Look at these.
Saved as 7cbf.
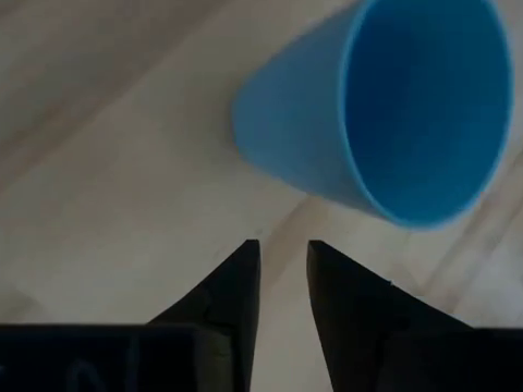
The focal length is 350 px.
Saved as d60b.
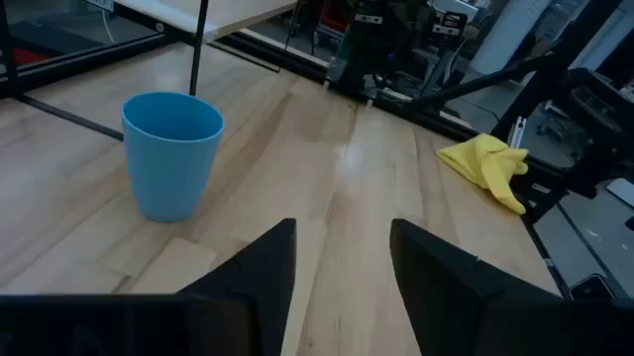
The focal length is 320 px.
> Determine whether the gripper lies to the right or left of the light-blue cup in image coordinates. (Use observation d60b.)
right
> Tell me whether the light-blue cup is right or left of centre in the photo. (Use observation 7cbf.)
right
